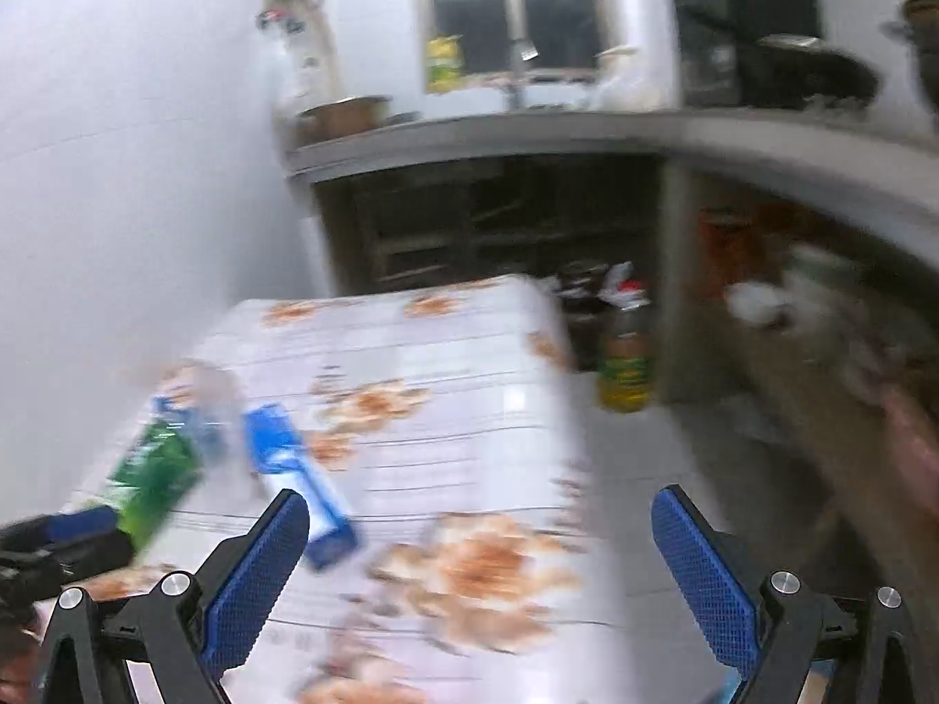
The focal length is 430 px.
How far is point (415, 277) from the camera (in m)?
1.570
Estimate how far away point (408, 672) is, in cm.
18.0
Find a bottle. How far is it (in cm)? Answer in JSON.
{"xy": [622, 367], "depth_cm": 103.9}
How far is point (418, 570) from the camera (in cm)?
23.8
